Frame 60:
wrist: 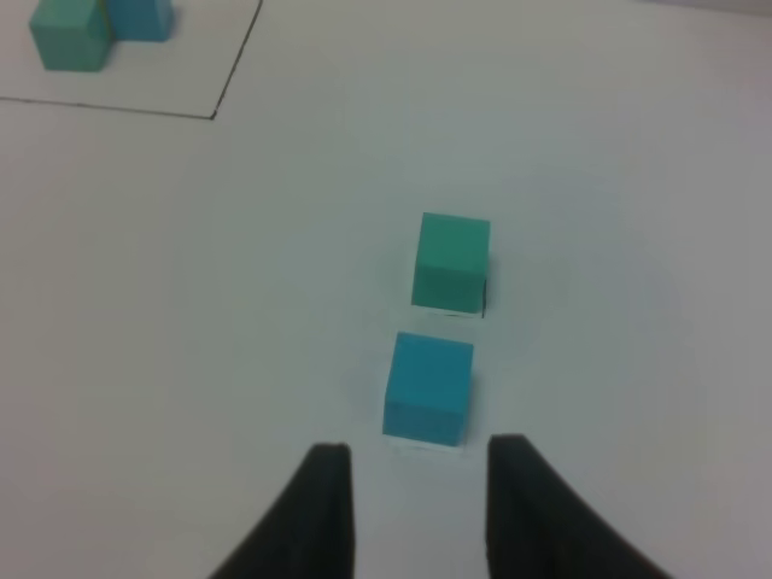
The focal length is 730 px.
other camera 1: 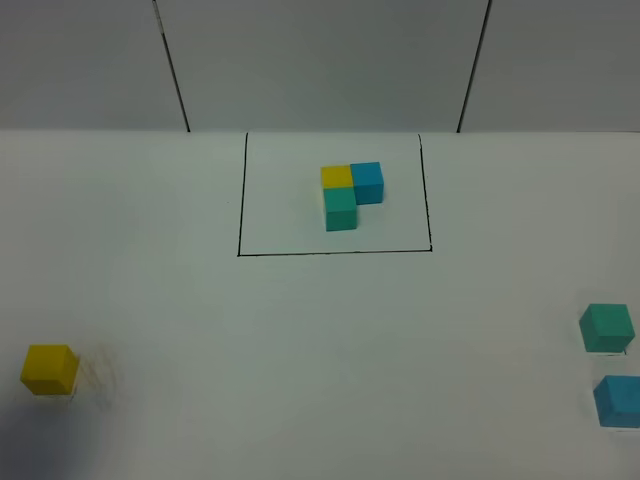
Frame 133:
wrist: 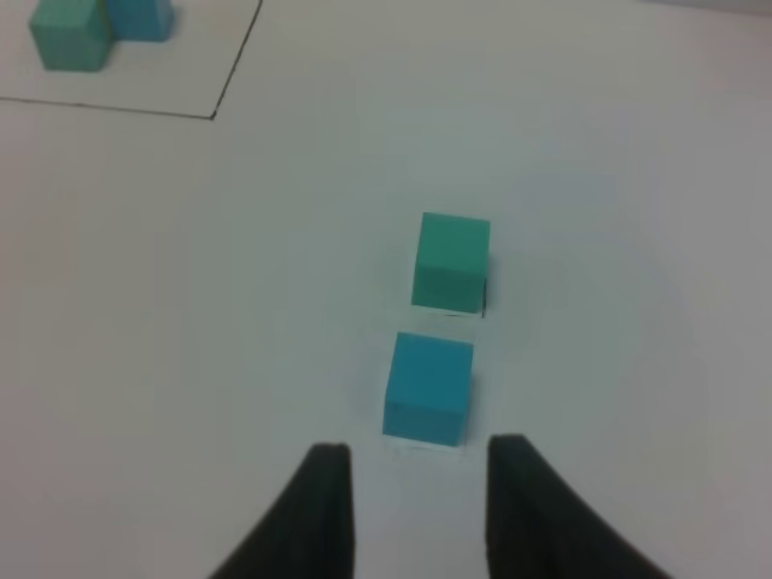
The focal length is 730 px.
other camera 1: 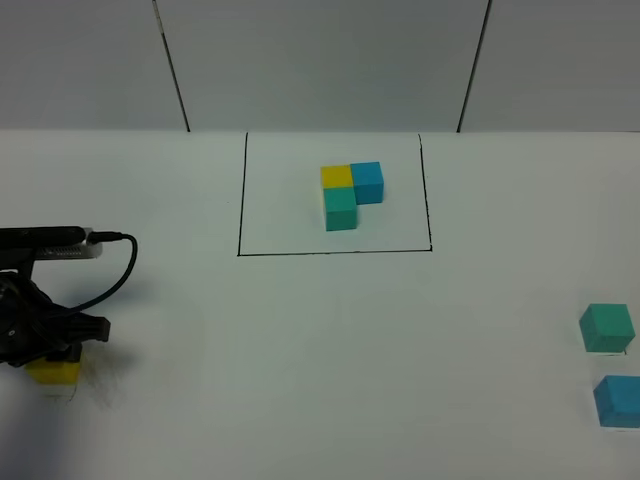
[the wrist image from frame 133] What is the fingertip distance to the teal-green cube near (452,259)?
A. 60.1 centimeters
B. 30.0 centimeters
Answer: B
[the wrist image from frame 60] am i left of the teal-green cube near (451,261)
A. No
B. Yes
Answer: B
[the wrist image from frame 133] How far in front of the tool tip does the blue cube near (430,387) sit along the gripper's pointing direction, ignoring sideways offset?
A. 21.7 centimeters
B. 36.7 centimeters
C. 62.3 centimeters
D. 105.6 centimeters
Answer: A
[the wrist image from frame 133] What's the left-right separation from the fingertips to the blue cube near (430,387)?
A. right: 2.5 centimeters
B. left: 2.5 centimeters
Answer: A
